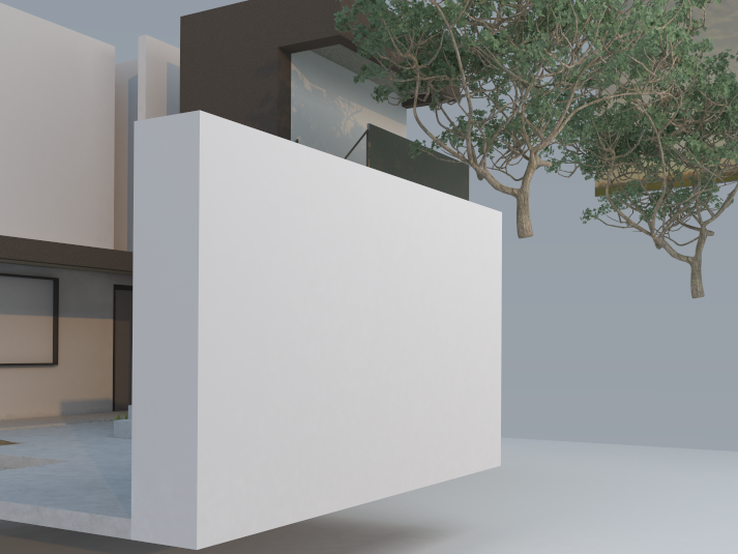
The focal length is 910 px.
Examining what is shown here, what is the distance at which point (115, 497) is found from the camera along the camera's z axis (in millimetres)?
5793

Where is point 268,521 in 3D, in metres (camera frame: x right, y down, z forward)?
(-0.60, 1.45, 5.35)

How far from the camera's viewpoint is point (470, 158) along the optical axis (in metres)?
10.5

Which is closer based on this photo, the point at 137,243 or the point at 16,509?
the point at 137,243

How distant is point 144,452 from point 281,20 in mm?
8709

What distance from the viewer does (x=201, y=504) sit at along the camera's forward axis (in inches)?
191

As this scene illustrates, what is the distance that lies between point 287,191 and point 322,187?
1.30 feet

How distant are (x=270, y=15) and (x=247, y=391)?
336 inches

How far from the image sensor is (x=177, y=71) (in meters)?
14.8

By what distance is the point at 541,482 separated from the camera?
462 inches

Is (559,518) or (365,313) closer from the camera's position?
(365,313)

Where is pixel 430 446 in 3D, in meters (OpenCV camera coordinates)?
(0.49, 1.35, 7.18)

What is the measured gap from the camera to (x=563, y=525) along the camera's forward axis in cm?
881

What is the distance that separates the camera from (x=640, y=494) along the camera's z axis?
10.8 meters

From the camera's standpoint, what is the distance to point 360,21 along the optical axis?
41.1 feet

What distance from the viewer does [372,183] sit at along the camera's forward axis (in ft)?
21.4

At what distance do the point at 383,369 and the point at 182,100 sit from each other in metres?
8.00

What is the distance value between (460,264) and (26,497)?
3.88 metres

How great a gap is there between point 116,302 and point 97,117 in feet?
9.52

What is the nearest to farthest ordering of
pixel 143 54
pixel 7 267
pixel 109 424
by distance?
pixel 109 424 < pixel 7 267 < pixel 143 54

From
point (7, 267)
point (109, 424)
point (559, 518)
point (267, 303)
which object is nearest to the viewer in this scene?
point (267, 303)

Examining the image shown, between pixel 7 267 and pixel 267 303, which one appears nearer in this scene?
pixel 267 303

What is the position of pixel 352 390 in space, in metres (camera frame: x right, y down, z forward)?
(-0.11, 0.78, 6.21)
